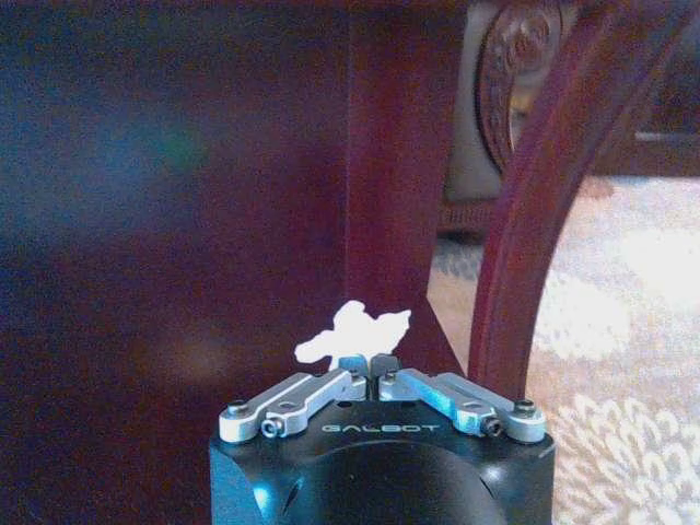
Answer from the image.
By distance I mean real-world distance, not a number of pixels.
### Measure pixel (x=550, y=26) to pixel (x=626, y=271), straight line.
Roughly 68.4 cm.

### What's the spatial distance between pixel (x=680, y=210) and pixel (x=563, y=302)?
The distance is about 84.0 cm.

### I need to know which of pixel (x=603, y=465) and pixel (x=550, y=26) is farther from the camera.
My answer is pixel (x=550, y=26).

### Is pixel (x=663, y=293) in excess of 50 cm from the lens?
Yes

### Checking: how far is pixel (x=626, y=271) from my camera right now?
Depth: 118.9 cm.

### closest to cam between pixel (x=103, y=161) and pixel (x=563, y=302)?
pixel (x=103, y=161)

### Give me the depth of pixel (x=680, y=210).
Somewhere near 151.9 cm.

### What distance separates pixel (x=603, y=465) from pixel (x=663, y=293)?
That's roughly 61.9 cm.

